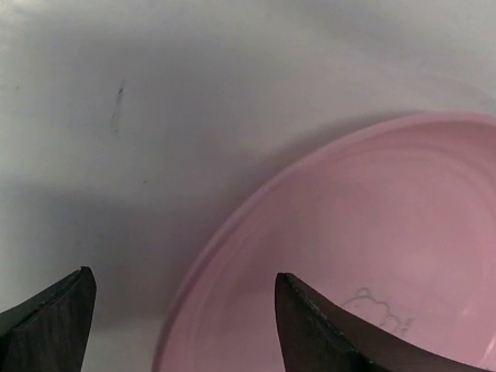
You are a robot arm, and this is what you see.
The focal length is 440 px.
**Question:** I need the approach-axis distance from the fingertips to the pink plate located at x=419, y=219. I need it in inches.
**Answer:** 1.6 in ahead.

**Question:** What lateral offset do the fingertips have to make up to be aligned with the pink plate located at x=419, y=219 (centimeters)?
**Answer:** Close to 9.9 cm right.

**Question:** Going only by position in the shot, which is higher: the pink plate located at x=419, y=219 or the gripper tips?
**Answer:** In the shot, the pink plate located at x=419, y=219 appears higher than the gripper tips.

